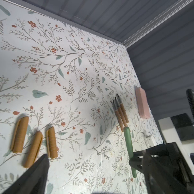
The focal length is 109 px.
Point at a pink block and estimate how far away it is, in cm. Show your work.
Location: (142, 104)
Edges: (139, 87), (145, 118)
Size in pixels = √((145 − 139)² + (118 − 87)²) = 32 px
Real size ≈ 16.3 cm
Depth = focal length × real size / size in pixels = 109 × 16.3 / 32 = 55.5 cm
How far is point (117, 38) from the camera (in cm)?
69.8
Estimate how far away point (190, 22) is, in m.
0.56
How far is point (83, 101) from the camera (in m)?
0.32
